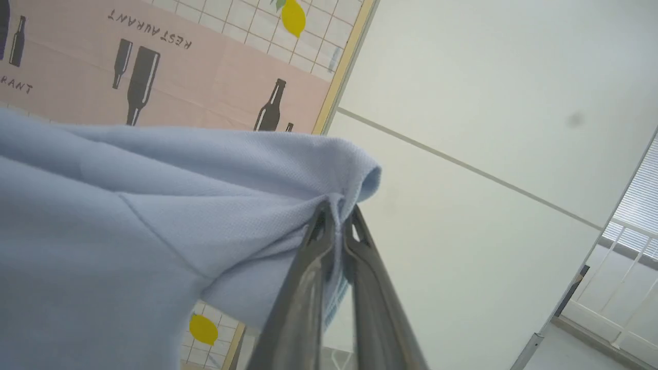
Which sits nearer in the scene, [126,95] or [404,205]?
[126,95]

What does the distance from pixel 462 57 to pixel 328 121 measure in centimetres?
44.9

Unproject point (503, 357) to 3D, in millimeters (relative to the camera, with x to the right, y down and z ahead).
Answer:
(747, 750, 1060)

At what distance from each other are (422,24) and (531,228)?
81.5cm

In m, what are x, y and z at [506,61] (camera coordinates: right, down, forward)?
(0.544, -0.378, 0.764)

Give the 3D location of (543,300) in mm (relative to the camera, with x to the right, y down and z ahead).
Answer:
(886, 483, 1019)

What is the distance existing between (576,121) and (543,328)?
2.769 feet

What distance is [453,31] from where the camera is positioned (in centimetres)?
71.9

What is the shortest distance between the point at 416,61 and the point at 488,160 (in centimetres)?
40.5

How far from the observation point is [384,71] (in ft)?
2.348

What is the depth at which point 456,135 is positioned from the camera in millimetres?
796

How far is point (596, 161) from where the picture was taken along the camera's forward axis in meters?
0.900

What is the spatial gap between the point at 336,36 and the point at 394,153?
36.3 cm

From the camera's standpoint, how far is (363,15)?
63.2 cm

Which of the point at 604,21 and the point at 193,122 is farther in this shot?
the point at 604,21

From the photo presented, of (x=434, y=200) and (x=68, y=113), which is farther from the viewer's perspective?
(x=434, y=200)

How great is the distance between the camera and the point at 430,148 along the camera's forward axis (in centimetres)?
79.4

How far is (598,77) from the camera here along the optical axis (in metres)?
0.823

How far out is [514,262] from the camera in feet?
3.122

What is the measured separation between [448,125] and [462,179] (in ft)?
0.628

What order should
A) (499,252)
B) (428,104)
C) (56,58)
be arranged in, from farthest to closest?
(499,252), (428,104), (56,58)

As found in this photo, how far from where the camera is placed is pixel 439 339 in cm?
99.2

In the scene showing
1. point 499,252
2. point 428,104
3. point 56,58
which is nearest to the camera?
point 56,58
